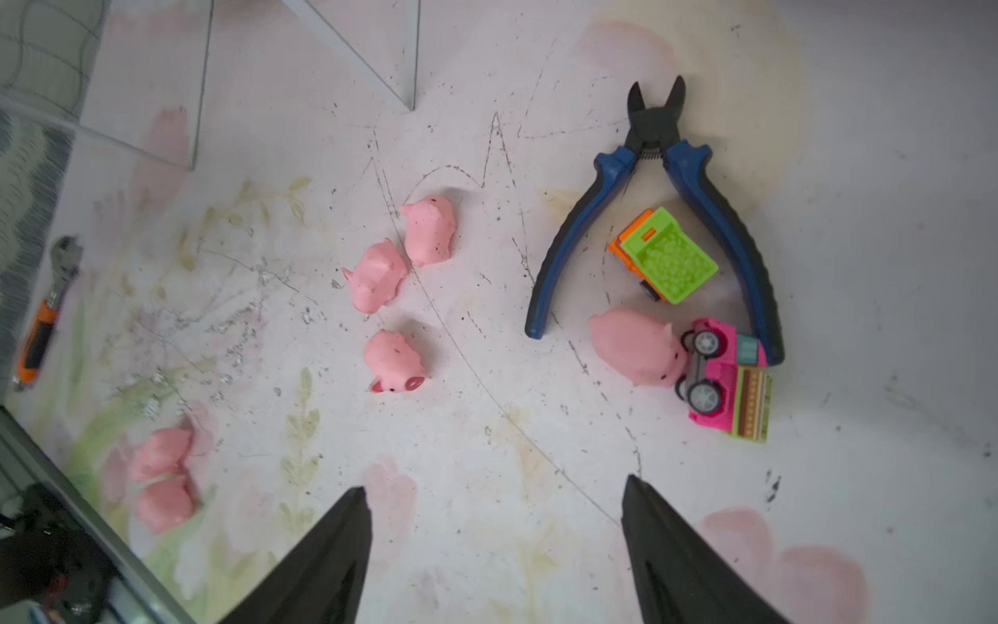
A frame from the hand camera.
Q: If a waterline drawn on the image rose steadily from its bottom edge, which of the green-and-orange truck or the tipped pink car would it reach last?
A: the green-and-orange truck
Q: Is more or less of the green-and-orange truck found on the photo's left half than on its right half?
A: less
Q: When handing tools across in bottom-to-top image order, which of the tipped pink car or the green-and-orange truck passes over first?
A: the tipped pink car
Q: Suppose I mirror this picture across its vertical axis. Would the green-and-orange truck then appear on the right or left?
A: left
